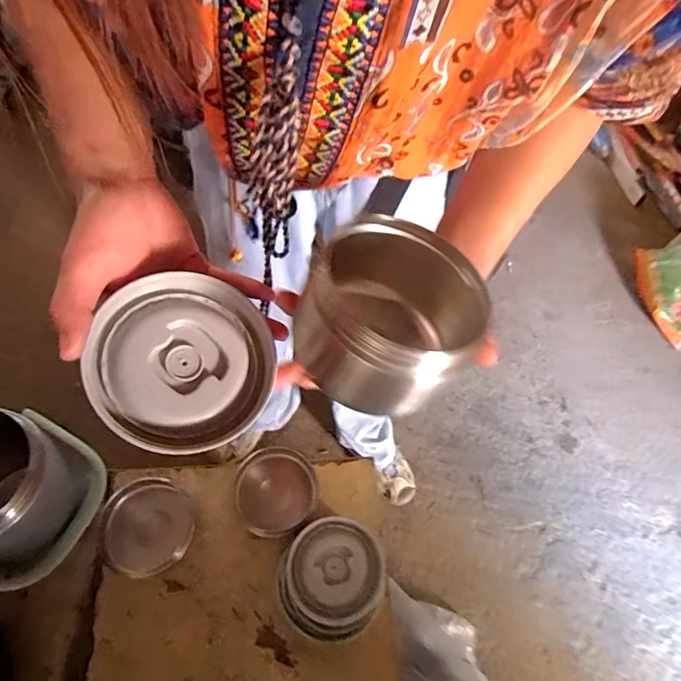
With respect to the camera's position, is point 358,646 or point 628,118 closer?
point 628,118

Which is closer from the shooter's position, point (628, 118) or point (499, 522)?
point (628, 118)

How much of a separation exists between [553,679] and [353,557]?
791 millimetres

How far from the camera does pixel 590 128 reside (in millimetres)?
353

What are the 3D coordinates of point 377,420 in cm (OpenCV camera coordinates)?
(8.8, 18.8, 106.8)

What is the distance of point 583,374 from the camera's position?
1.41m

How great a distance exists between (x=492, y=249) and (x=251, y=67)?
0.23m

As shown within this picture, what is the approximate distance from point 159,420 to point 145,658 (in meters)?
0.39

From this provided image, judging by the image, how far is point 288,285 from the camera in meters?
0.67

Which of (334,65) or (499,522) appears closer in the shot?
(334,65)

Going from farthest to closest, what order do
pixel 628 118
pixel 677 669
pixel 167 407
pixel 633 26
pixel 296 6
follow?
pixel 677 669
pixel 628 118
pixel 167 407
pixel 633 26
pixel 296 6

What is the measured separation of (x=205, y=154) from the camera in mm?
536

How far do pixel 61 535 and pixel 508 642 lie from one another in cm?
96.3

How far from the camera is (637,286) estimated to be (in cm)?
155.7

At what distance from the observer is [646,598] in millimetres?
1080

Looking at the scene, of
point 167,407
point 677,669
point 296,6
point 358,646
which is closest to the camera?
point 296,6

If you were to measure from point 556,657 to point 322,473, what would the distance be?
2.698 ft

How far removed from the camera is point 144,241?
28.6cm

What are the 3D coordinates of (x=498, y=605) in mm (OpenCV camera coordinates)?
(363, 608, 1040)

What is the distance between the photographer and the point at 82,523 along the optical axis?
489 mm

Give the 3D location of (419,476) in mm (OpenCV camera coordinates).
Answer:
(203, 350, 1166)

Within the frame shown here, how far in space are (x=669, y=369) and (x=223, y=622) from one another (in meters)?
1.48

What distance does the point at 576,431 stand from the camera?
1.30m
